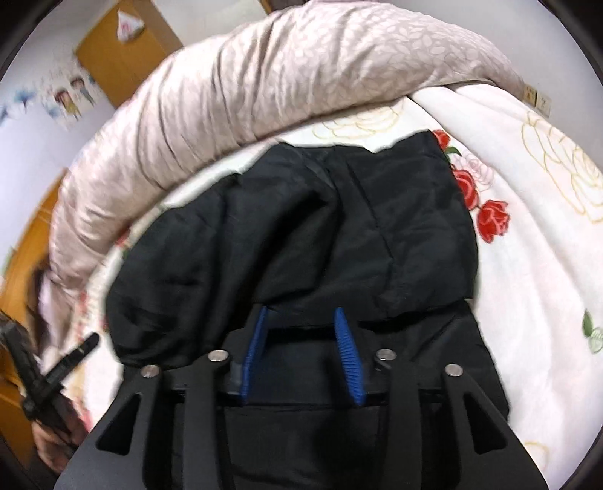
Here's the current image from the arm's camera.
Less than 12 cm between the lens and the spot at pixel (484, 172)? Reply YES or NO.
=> NO.
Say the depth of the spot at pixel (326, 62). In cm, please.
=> Somewhere near 30.2 cm.
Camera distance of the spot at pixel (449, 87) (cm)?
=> Looks like 25.5 cm.
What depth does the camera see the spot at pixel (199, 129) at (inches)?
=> Close to 17.1 in.
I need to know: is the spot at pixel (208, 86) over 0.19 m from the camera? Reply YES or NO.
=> YES.
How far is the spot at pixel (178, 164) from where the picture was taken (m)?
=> 0.506 m.
